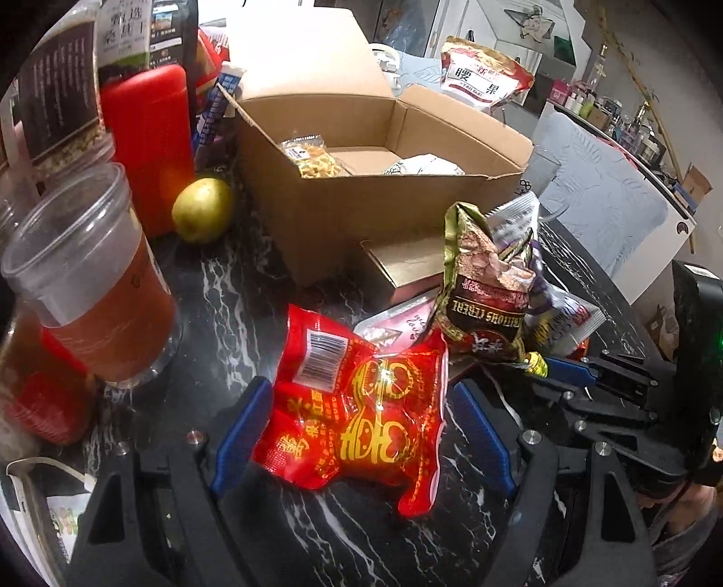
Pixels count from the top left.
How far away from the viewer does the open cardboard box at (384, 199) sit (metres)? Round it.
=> 0.16 metres
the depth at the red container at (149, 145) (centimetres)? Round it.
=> 14 centimetres
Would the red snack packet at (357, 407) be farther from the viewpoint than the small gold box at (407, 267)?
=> no
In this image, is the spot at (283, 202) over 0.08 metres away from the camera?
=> yes
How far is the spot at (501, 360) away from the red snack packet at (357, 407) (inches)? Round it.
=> 4 inches
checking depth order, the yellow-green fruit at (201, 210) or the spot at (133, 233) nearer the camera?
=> the spot at (133, 233)
